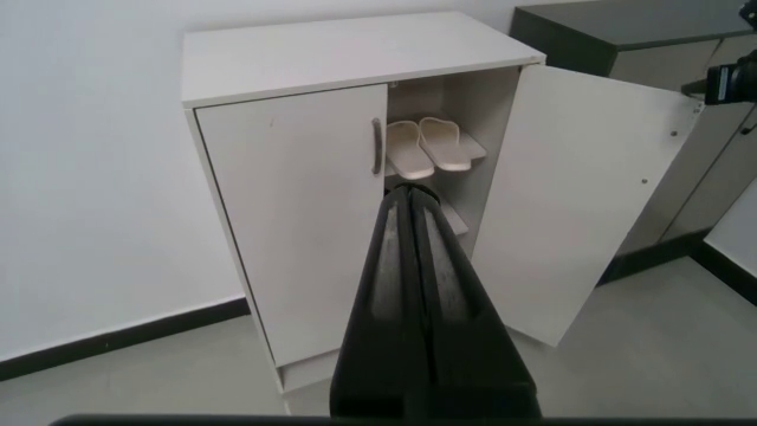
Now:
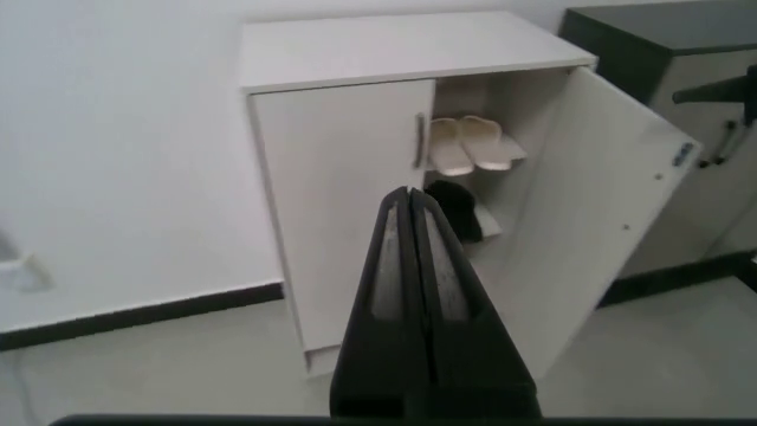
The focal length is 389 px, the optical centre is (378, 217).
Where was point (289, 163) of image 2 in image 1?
[242, 178]
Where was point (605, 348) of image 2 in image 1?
[574, 336]
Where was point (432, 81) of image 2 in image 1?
[385, 85]
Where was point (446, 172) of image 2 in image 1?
[407, 175]
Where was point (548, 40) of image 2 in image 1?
[501, 39]
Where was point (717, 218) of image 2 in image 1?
[669, 203]
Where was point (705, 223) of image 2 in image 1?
[659, 208]
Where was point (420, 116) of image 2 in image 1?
[376, 121]
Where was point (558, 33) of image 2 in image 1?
[509, 32]
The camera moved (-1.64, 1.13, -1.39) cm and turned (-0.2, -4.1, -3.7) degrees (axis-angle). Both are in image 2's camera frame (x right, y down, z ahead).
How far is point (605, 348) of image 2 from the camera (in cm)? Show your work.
In image 1: (574, 336)
Lens distortion: small
Without the rotation = (574, 336) rotated by (0.2, 4.1, 3.7) degrees = (601, 353)
Disparity in y = 353 - 348 = 5 px, too small to triangulate
Depth ~ 119.5 cm
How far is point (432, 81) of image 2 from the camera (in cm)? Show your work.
In image 1: (385, 85)
Lens distortion: small
Without the rotation = (385, 85) rotated by (0.2, 4.1, 3.7) degrees = (422, 84)
Disparity in x = 422 - 432 = -10 px
Pixels from centre = 422 - 378 = 44 px
Depth = (focal length * move right - pixels from centre * move ahead) / disparity = (389 * (-1.64) - 44 * (-1.39)) / (-10) = (-637.96 - (-61.16)) / (-10) = -576.8 / (-10) = 57.7 cm
